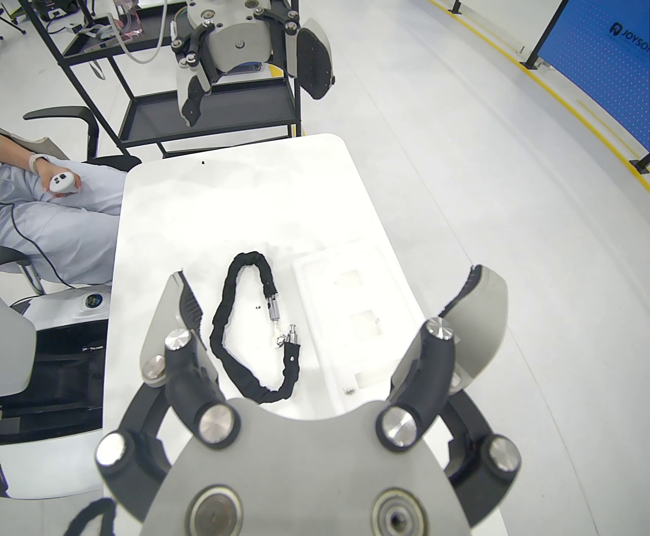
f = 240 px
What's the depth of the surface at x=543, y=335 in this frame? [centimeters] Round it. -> 106 centimeters
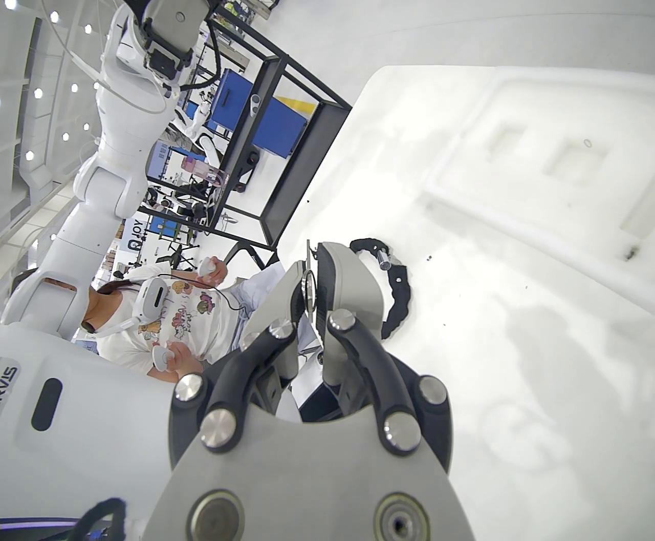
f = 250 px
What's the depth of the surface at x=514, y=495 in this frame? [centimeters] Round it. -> 24 centimeters
